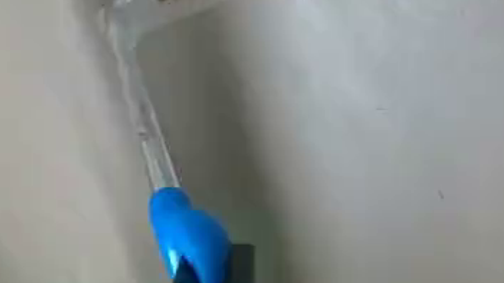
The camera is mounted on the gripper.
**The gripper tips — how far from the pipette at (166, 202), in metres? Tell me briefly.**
Right now, the pipette at (166, 202) is 0.026 m from the gripper tips.

